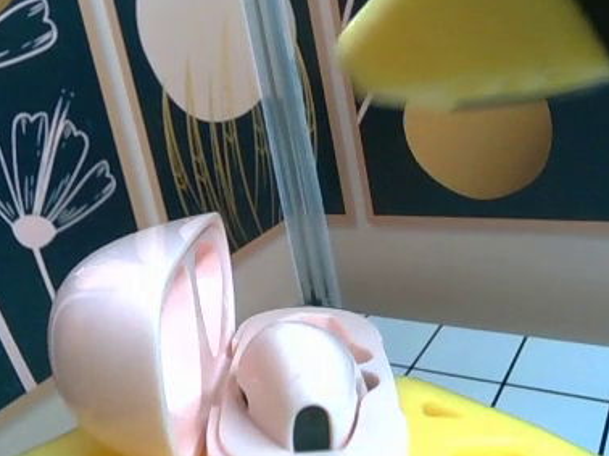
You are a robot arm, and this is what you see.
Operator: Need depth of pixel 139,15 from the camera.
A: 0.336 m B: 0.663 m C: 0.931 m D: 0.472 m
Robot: B
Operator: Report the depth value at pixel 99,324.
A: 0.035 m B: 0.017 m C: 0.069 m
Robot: C
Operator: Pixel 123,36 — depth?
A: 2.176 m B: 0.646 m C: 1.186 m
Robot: B
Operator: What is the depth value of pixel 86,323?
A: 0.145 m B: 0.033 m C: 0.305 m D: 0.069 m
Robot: D
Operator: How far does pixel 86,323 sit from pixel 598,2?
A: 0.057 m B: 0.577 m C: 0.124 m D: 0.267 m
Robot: C
